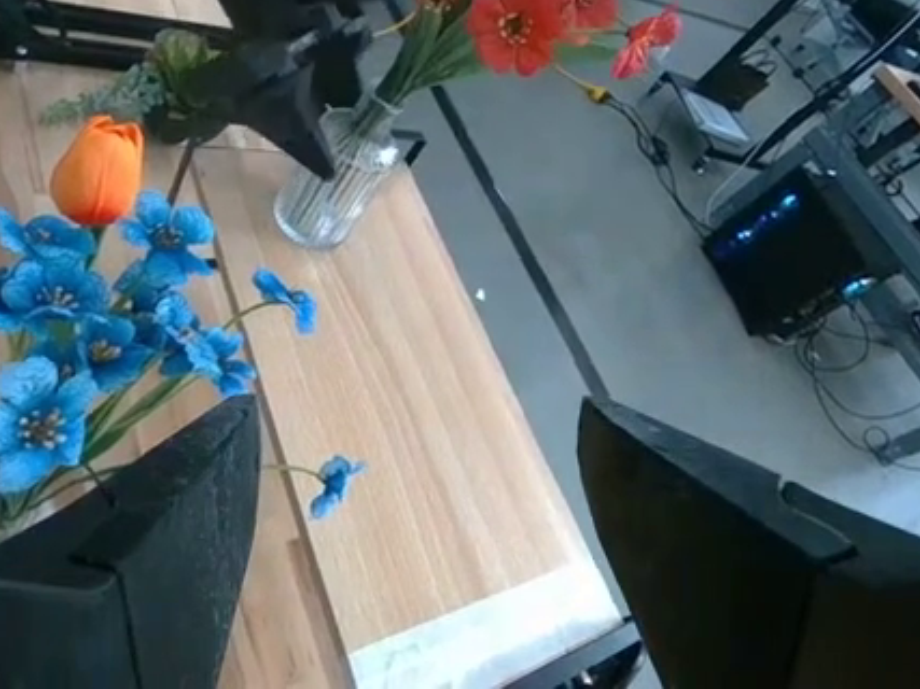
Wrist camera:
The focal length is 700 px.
1. Judged from the camera's view, is the sentence 'the vase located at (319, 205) is not on the gripper's right' false or true?
true
2. If the camera had to face the vase squarely, which way would it rotate, right or left?
left
